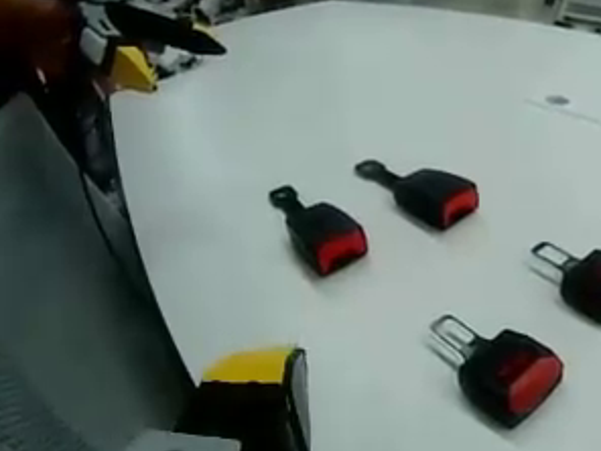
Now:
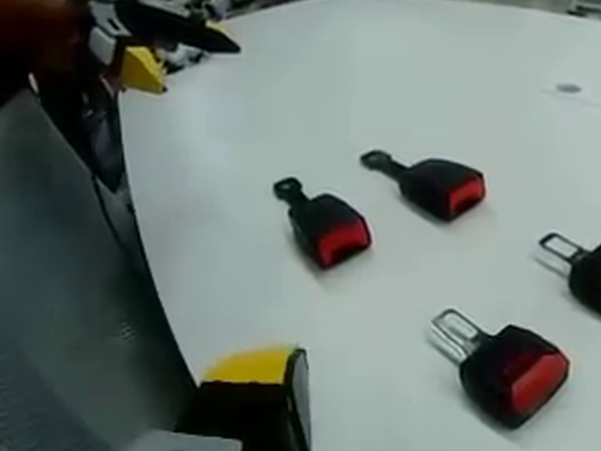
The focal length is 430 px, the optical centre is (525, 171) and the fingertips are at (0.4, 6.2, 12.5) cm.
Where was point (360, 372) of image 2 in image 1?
[358, 376]
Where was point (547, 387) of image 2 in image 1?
[542, 388]
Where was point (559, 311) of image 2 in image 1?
[552, 317]
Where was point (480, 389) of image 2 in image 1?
[478, 391]
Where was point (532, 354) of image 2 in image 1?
[528, 357]
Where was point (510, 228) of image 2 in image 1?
[502, 237]
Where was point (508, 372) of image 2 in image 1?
[505, 375]
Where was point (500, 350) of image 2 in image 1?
[497, 354]
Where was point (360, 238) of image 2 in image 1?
[357, 246]
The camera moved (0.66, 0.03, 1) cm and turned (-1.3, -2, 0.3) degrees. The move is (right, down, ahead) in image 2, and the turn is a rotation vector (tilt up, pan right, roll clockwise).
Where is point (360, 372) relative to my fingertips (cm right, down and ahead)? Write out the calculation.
In image 1: (358, 376)
Lens distortion: large, but it mostly cancels out here
Without the rotation = (358, 376) rotated by (1.3, 2, -0.3) degrees = (378, 362)
Shift in x = 378 - 360 = 18 px
Pixels from centre = 378 - 525 = -147 px
Depth = (focal length × move right - pixels from centre × move ahead) / shift = (430 × 0.66 - (-147) × 1) / 18 = (283.8 - (-147)) / 18 = 430.8 / 18 = 23.9 cm
Right of the camera ≈ -10.6 cm
Down from the camera ≈ 12.9 cm
From the fingertips = (right, down, depth) - fingertips = (-10.6, 12.9, 23.9) - (0.4, 6.2, 12.5) = (-11.0, 6.7, 11.4) cm
Between the fingers? no
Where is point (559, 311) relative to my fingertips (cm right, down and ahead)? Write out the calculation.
In image 1: (552, 317)
Lens distortion: small
Without the rotation = (552, 317) rotated by (1.3, 2, -0.3) degrees = (568, 306)
Shift in x = 568 - 559 = 9 px, too small to triangulate
Depth ≈ 28.7 cm
Right of the camera ≈ 2.4 cm
Down from the camera ≈ 9.7 cm
From the fingertips = (right, down, depth) - fingertips = (2.4, 9.7, 28.7) - (0.4, 6.2, 12.5) = (2.0, 3.5, 16.2) cm
Between the fingers? no
